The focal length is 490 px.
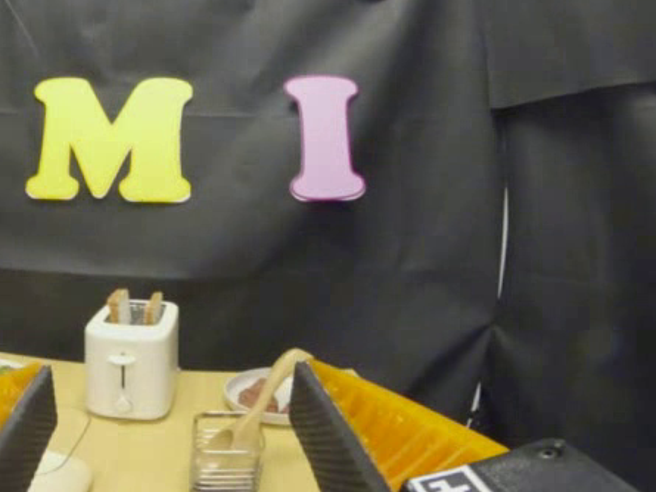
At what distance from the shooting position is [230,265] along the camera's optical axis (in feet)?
3.165

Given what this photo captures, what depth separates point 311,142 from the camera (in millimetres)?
982

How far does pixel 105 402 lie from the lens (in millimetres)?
597

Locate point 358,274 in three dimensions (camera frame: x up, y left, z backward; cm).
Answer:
(-7.2, -7.1, -105.8)

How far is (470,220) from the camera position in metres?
1.099

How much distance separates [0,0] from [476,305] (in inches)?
55.39

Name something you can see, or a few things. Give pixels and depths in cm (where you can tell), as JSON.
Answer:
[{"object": "spoon", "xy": [260, 396]}, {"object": "shallow white dish", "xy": [50, 491], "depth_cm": 35.5}, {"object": "toaster", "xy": [128, 360], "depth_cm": 59.5}, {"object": "wire holder", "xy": [227, 475]}]

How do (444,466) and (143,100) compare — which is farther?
(143,100)

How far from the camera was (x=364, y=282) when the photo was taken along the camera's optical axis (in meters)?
1.063

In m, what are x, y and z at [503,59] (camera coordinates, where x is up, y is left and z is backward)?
(0.481, -0.469, -1.043)

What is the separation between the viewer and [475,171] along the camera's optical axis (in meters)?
1.091

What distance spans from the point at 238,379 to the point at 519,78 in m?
0.948

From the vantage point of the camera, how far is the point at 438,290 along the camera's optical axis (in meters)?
1.104

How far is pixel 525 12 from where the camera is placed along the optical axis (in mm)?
947

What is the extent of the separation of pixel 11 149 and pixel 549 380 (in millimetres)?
1316

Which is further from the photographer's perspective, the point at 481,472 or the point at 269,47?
the point at 269,47

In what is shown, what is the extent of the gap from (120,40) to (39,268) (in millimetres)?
601

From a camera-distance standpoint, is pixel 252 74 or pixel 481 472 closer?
pixel 481 472
